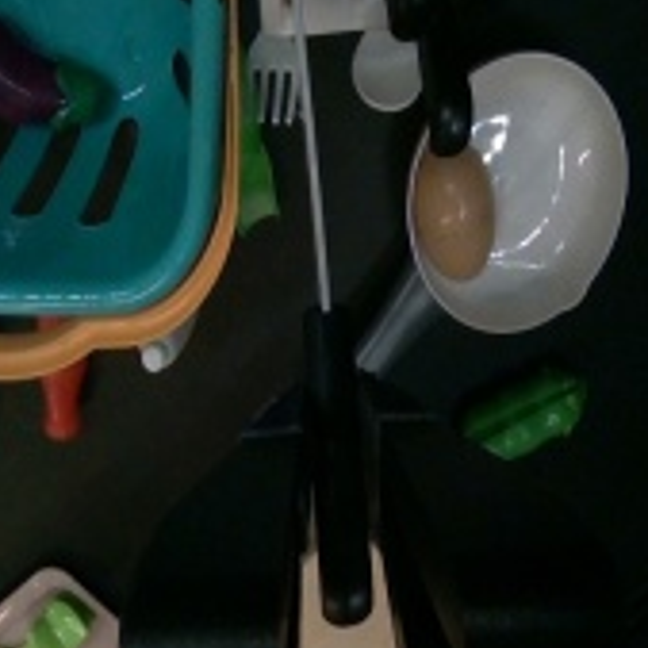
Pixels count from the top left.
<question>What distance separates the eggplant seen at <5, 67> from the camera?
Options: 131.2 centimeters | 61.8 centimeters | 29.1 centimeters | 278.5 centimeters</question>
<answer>29.1 centimeters</answer>
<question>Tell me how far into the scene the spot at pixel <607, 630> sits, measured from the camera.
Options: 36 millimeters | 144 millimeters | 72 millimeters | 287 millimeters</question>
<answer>72 millimeters</answer>
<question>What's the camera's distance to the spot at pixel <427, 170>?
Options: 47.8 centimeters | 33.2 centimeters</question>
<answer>33.2 centimeters</answer>
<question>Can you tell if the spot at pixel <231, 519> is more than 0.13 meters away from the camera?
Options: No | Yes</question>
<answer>No</answer>
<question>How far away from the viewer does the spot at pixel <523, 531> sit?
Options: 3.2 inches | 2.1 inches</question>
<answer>3.2 inches</answer>
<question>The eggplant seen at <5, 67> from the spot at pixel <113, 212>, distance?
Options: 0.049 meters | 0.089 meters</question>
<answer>0.089 meters</answer>
